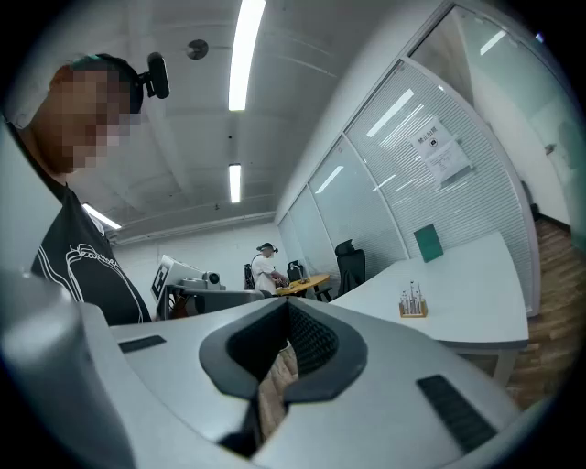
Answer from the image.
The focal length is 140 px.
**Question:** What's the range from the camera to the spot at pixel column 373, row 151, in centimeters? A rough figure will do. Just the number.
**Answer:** 124

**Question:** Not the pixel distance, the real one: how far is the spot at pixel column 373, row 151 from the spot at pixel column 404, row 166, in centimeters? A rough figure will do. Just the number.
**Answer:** 39

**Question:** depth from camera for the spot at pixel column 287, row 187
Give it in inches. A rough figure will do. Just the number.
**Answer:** 126

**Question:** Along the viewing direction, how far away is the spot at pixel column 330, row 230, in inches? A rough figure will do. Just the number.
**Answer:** 86

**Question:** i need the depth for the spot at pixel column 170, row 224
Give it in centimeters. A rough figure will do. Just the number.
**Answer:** 336

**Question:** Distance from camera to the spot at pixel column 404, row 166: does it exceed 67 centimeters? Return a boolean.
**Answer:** true

